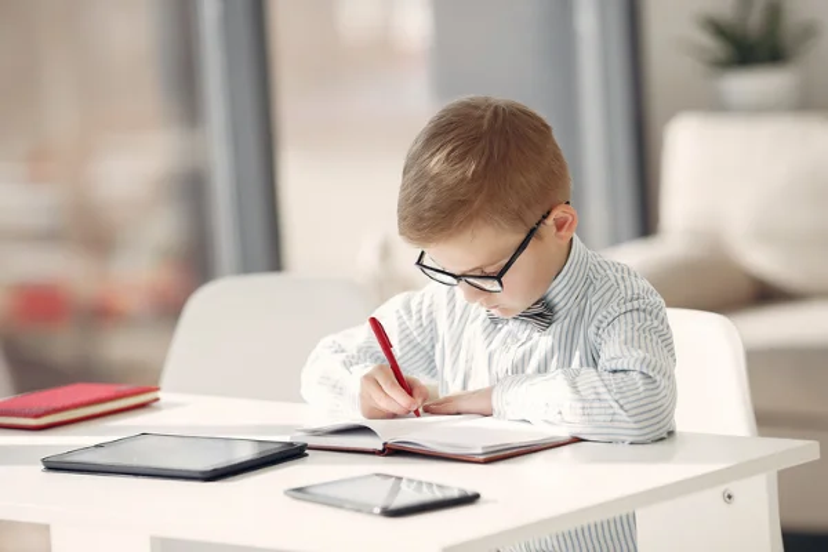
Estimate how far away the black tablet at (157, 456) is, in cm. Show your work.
Edge pixels: (41, 461), (305, 445)
Actual span ≈ 29.6 cm
Span in the image = √((305 - 41)² + (461 - 445)²) = 264 px
Focal length ≈ 2330 px
Distance = focal length · actual span / span in the image = 2330 · 29.6 / 264 = 261.2 cm
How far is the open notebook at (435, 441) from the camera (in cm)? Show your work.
Edge pixels: (290, 439), (579, 439)
Actual span ≈ 32.9 cm
Span in the image = 579 - 290 = 289 px
Distance = focal length · actual span / span in the image = 2330 · 32.9 / 289 = 265.2 cm
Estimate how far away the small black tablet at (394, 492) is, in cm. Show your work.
Edge pixels: (285, 492), (479, 498)
Actual span ≈ 19.8 cm
Span in the image = √((479 - 285)² + (498 - 492)²) = 194 px
Distance = focal length · actual span / span in the image = 2330 · 19.8 / 194 = 237.8 cm
